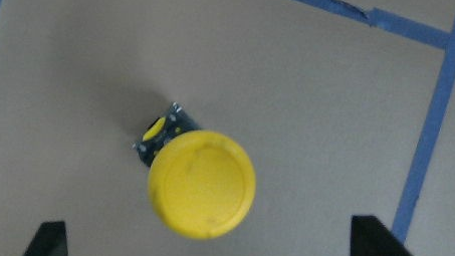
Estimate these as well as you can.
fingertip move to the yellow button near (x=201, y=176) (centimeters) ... 0.1 left, 1.6 up, 0.9 forward
